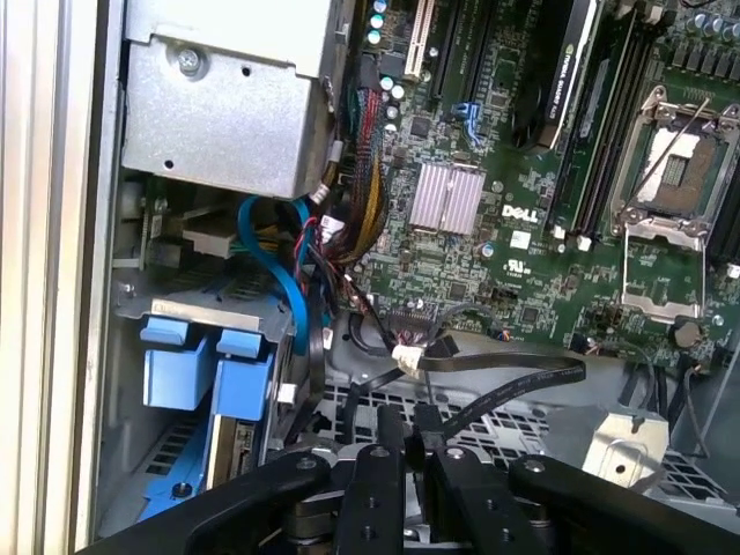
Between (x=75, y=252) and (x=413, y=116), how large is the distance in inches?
8.47

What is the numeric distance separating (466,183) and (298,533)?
0.250 metres

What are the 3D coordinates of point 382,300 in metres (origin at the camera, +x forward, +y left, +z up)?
(0.329, -0.008, -0.013)

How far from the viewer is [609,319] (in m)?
0.334

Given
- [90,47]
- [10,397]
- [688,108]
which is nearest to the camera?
[90,47]

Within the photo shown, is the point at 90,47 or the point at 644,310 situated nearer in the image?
the point at 90,47

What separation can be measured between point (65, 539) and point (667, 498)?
0.337 metres

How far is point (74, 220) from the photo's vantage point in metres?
0.160

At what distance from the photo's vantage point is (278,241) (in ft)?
0.856

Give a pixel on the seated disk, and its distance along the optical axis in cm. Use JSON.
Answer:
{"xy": [192, 368], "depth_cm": 19.2}

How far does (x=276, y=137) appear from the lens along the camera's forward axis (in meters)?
0.163

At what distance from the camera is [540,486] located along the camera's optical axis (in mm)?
95

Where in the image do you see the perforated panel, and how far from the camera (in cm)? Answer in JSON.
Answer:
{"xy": [513, 423], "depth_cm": 34.6}

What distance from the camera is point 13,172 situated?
15.3 cm

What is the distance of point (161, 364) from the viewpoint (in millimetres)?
191

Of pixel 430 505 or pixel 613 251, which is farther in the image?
pixel 613 251

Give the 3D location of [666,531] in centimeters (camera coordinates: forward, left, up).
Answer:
(7.8, -5.1, -4.3)

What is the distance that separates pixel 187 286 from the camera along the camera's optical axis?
8.28 inches

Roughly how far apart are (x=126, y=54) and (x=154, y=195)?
0.056 meters
